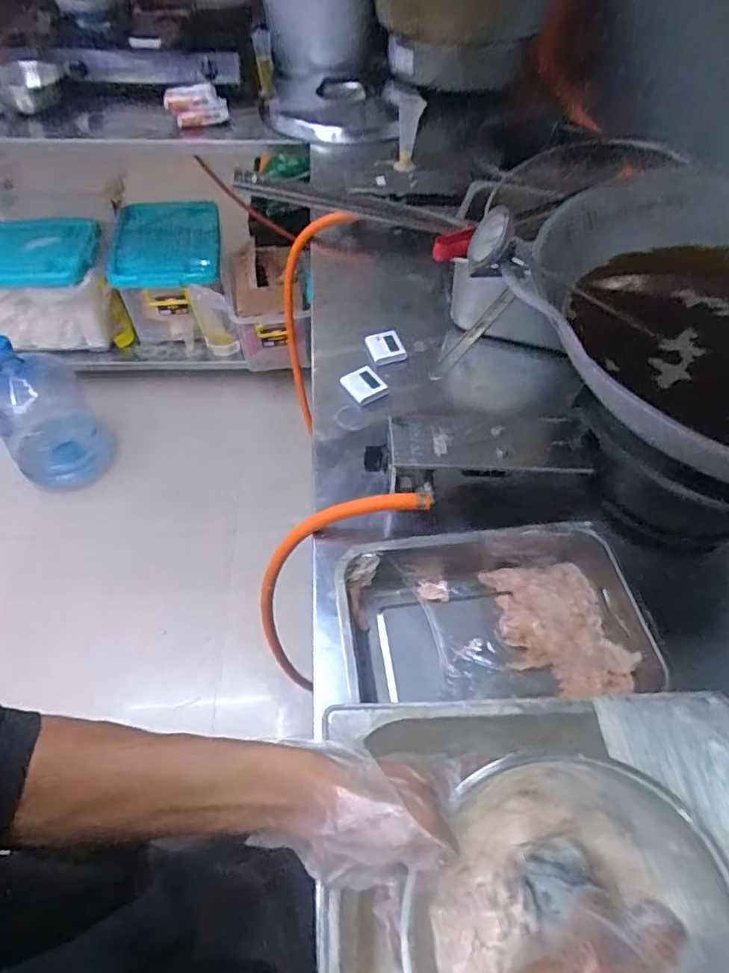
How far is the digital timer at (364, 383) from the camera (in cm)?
85.1
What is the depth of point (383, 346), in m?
0.89
